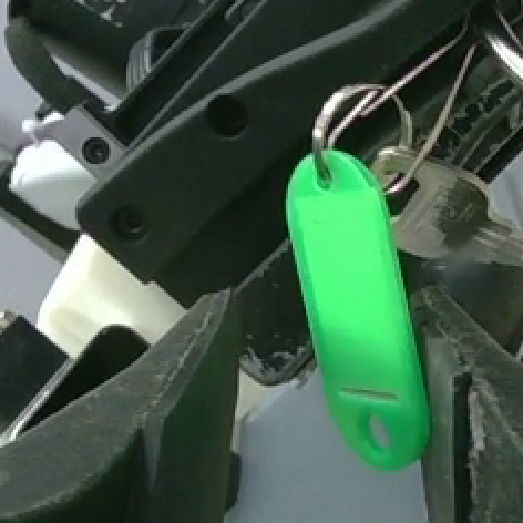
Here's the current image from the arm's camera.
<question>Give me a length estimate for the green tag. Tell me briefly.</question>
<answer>It's 0.047 meters long.</answer>
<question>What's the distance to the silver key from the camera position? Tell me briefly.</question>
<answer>That's 0.156 meters.</answer>
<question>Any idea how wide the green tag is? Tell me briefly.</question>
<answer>I'd say 0.015 meters.</answer>
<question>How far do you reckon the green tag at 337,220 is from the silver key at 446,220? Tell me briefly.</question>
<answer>Around 0.036 meters, point to point.</answer>
